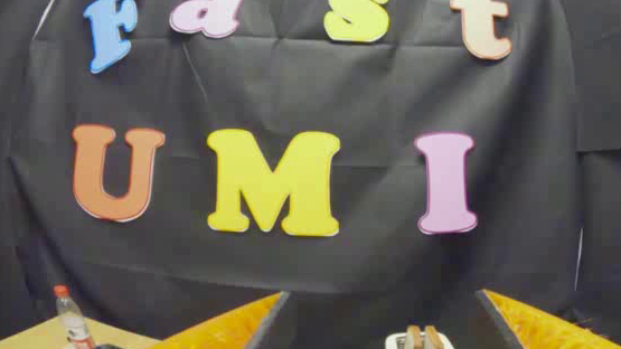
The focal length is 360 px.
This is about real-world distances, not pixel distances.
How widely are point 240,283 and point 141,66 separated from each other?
0.742 m

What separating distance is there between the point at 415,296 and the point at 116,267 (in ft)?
2.774

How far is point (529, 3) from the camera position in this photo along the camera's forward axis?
90.8 cm

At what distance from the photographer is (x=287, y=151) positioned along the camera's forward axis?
92.5cm

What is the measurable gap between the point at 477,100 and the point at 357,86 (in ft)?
1.136

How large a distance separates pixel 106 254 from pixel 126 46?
700mm

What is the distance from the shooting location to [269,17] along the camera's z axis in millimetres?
960

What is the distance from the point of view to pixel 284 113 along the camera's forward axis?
0.936 metres

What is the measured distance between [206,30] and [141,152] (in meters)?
0.437

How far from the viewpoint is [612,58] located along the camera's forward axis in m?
0.694

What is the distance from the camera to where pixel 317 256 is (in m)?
0.906

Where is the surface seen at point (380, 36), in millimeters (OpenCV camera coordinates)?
(190, -455, 952)

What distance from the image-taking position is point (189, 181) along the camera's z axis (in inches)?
36.30

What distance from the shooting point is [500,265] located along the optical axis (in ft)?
2.950

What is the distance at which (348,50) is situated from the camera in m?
0.945

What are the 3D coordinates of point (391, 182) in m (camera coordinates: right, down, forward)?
(0.206, 0.026, 0.917)

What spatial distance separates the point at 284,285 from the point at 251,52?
0.719 m

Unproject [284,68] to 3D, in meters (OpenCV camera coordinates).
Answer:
(-0.079, -0.323, 0.942)
